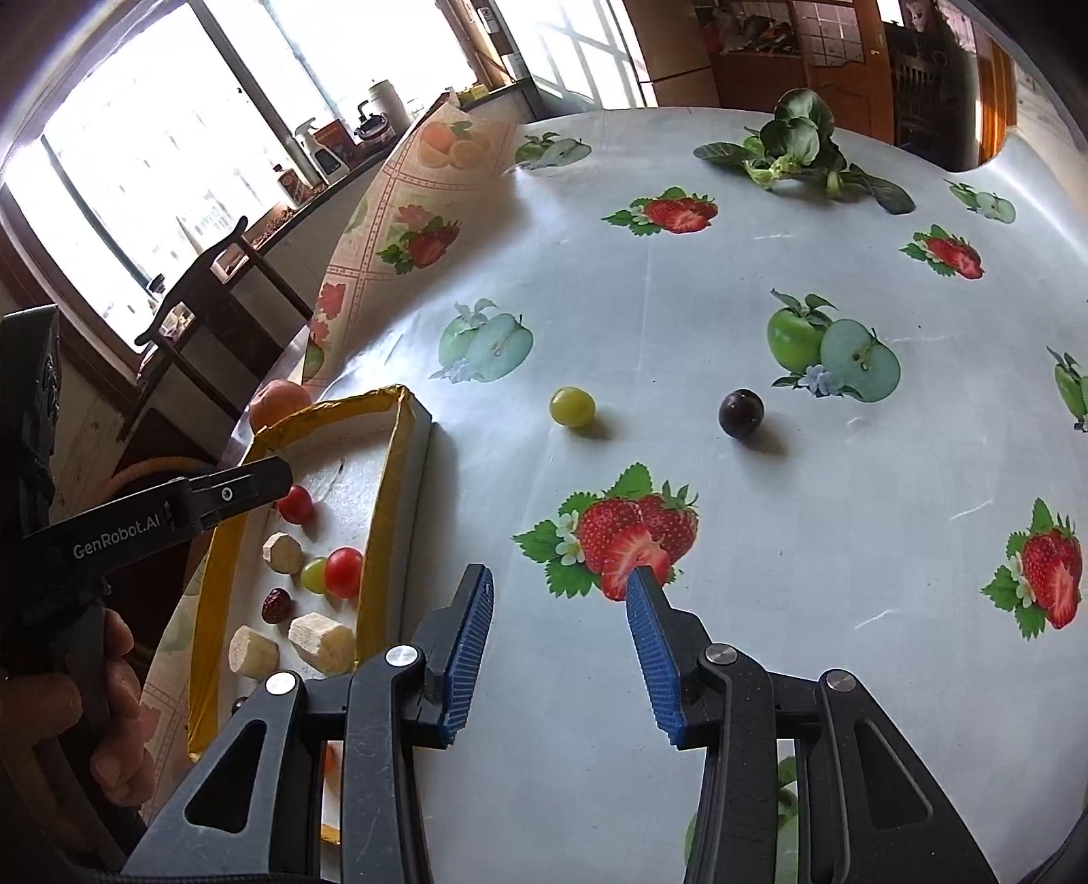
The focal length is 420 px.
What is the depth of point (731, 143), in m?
0.306
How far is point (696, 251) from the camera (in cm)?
26.8
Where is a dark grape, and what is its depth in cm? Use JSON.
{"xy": [742, 413], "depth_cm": 19.8}
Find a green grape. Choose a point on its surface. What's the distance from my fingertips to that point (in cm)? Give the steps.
Where the fingertips would meet: at (558, 583), depth ≈ 12.9 cm
Green grape: at (572, 406), depth ≈ 24.0 cm
Ahead = object depth - fingertip depth = 24.0 - 12.9 = 11.1 cm
Right of the fingertips ≈ 0.9 cm
Down from the fingertips ≈ -7.2 cm
Distance = sqrt(ahead^2 + right^2 + down^2) = sqrt(11.1^2 + 0.9^2 + (-7.2)^2) = 13.3 cm
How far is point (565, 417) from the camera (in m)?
0.243
